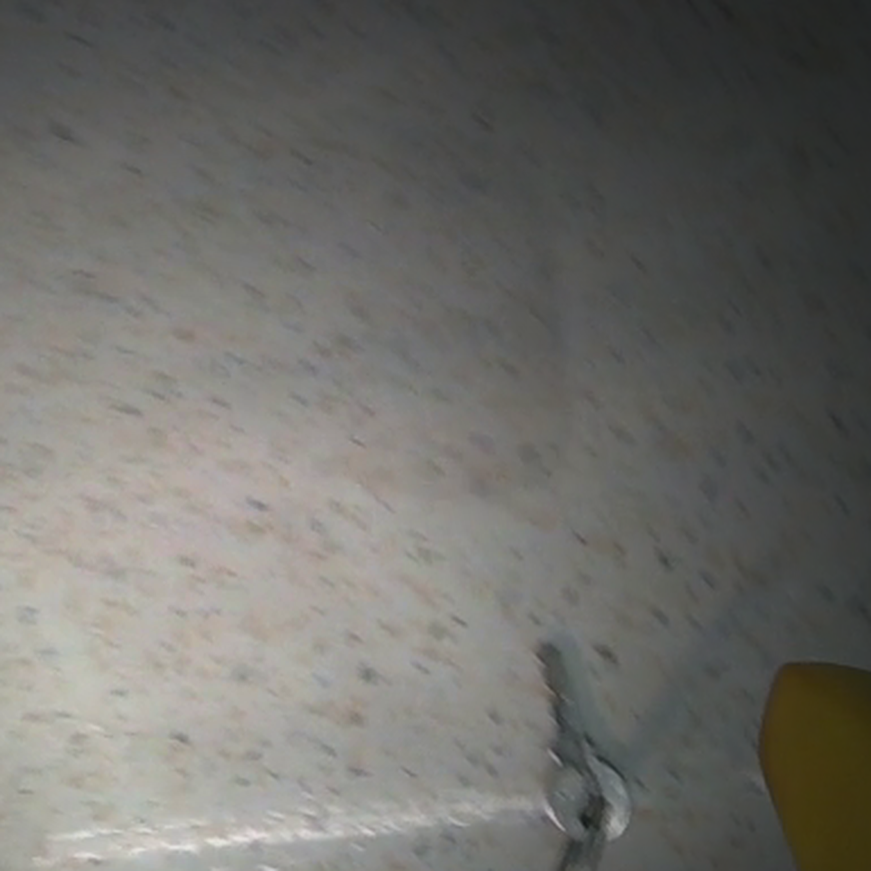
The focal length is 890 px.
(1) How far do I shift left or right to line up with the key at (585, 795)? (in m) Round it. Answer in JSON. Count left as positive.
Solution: {"left_m": -0.05}
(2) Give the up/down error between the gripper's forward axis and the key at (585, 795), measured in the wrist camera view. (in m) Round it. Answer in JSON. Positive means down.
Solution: {"down_m": 0.08}
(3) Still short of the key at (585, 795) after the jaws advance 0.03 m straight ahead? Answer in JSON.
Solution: {"value": true}
